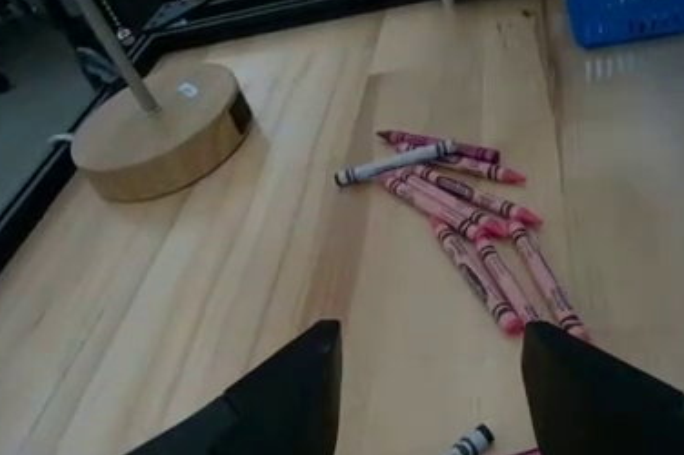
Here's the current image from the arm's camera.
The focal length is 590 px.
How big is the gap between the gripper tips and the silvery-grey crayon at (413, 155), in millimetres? 269 millimetres.
